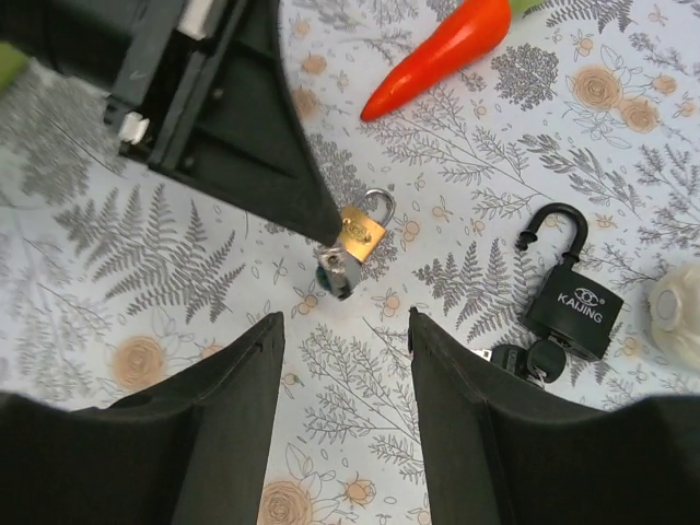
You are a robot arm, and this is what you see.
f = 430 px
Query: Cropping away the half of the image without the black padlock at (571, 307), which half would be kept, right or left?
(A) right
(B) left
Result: (A) right
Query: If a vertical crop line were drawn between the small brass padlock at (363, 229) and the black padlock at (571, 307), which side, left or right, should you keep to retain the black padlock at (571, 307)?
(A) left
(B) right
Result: (B) right
